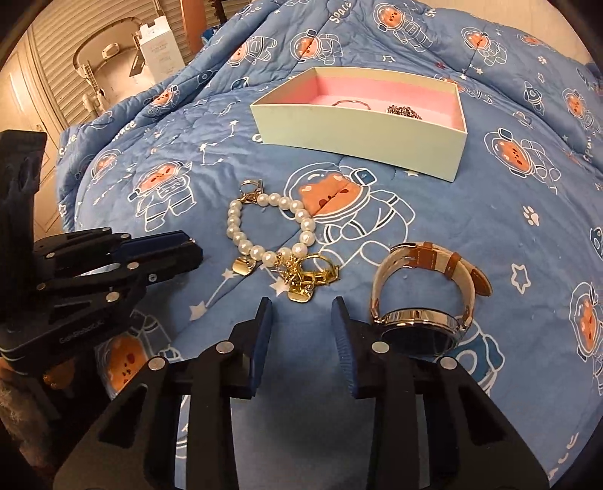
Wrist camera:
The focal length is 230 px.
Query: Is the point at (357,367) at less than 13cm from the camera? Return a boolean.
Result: true
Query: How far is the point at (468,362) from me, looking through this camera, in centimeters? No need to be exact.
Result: It's roughly 8cm from the lens.
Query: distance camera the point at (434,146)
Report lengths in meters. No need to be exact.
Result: 0.14m from the camera.
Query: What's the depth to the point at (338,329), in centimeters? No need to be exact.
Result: It's about 10cm away.
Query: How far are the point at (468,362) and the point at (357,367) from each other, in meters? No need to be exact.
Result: I'd say 0.07m.
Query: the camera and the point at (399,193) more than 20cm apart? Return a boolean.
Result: false
